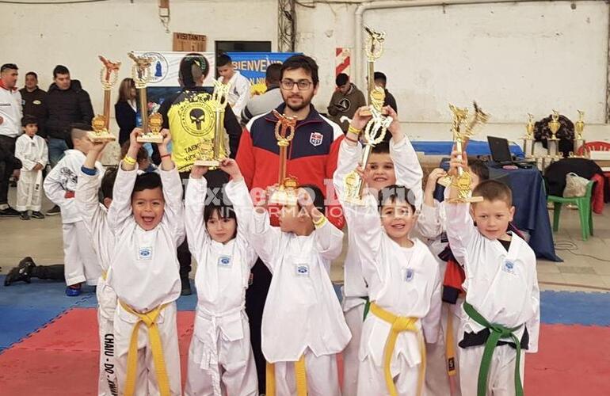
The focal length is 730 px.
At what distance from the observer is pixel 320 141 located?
136 inches

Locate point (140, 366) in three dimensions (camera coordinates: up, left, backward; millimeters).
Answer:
(-786, 767, -3402)

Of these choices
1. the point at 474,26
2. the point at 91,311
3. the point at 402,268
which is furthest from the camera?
the point at 474,26

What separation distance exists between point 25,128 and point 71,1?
3.90m

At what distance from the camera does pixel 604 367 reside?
425cm

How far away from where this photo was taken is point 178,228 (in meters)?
3.39

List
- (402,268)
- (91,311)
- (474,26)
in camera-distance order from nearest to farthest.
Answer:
(402,268), (91,311), (474,26)

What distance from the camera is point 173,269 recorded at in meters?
3.36

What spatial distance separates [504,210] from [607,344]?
2.03 meters

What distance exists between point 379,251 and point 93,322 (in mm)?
2812

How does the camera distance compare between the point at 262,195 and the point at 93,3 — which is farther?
the point at 93,3

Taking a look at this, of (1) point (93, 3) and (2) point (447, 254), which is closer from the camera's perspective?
(2) point (447, 254)

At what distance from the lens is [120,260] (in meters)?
3.31

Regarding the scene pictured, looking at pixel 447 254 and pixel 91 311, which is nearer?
pixel 447 254

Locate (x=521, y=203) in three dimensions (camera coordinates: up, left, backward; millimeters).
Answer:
(-49, -2081, -7000)

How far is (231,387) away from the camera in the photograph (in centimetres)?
329

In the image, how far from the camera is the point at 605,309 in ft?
17.8

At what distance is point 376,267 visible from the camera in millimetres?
3104

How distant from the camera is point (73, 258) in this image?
5883 millimetres

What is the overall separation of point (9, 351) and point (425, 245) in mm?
2813

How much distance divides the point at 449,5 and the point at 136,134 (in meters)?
9.41

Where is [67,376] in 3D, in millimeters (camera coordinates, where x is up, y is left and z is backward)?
(-1022, 1358, -4172)

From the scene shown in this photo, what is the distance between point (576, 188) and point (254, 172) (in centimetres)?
538
